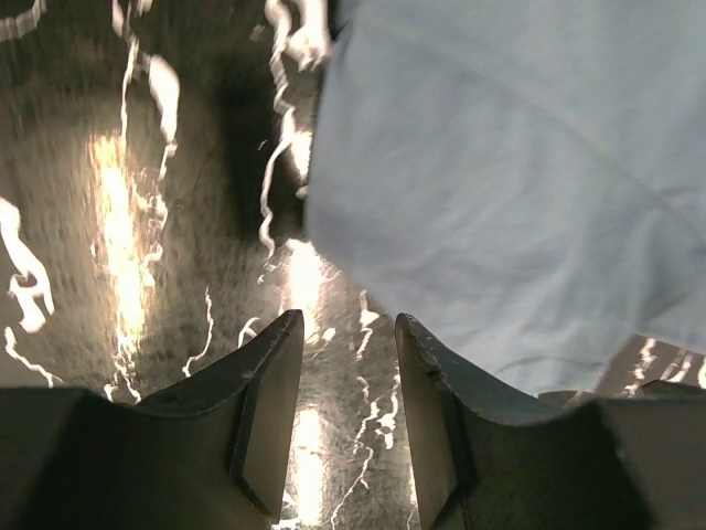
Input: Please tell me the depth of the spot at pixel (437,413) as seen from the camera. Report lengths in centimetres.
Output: approx. 7.8 centimetres
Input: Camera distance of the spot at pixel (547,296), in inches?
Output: approx. 9.5 inches
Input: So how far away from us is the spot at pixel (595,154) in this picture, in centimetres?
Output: approx. 21.4 centimetres
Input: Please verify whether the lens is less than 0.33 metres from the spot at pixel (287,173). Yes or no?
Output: yes
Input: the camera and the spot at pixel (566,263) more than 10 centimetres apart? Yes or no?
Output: yes
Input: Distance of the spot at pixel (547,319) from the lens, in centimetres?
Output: approx. 24.8 centimetres
